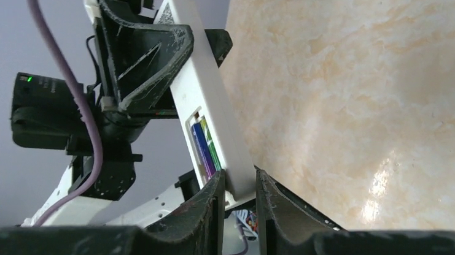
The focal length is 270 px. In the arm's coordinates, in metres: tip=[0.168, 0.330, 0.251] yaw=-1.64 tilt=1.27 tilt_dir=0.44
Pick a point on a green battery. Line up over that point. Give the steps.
Green battery: pixel (210, 145)
Spot straight below the gripper: (431, 172)
Error right in the image ≈ -0.012 m
Error up in the image ≈ 0.017 m
Image right, in the arm's axes = (cos(yaw), sin(yaw)) = (cos(-1.64), sin(-1.64)) = (-0.069, -0.998)
Image up, in the arm's axes = (-sin(yaw), cos(yaw)) = (0.998, -0.069)
Move = error right × image right + error up × image up = -0.012 × (-0.069, -0.998) + 0.017 × (0.998, -0.069) = (0.018, 0.011) m
New position = tip + move = (0.168, 0.330) + (0.018, 0.011) = (0.186, 0.341) m
Distance to move = √(0.018² + 0.011²) = 0.021 m
Already lined up (within 0.02 m)? 0.021 ≥ 0.02, so no
